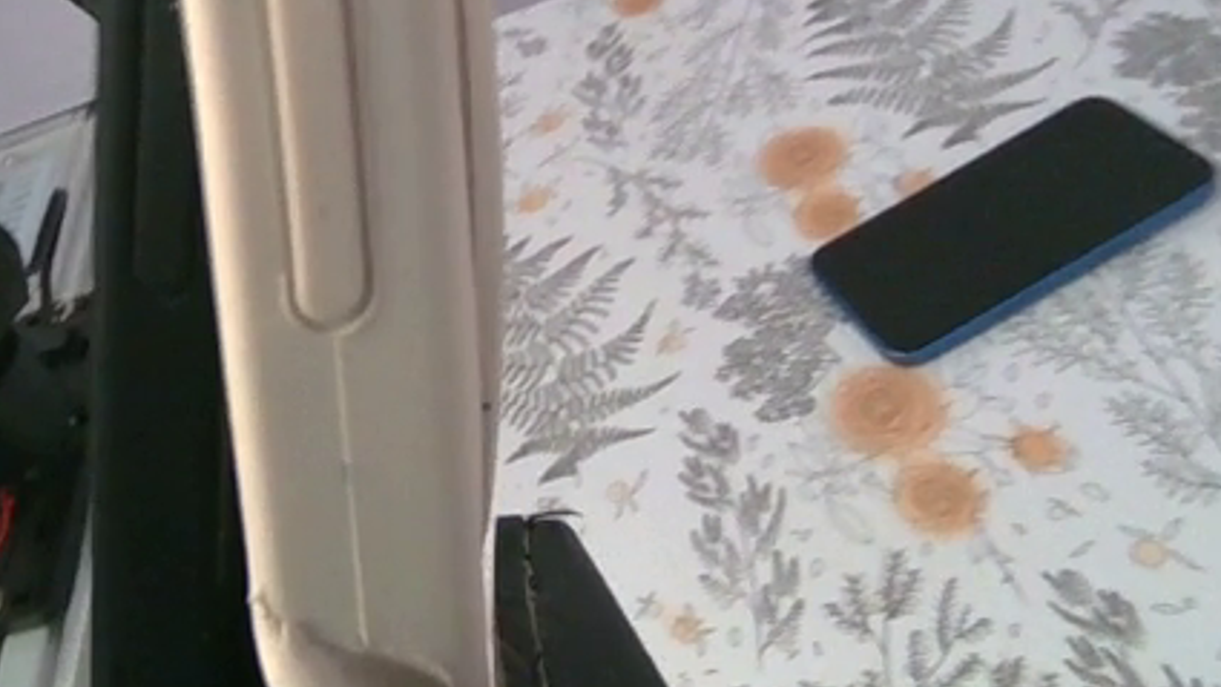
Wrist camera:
longest extent of the dark phone located at <952, 263> (inches) = 5.7
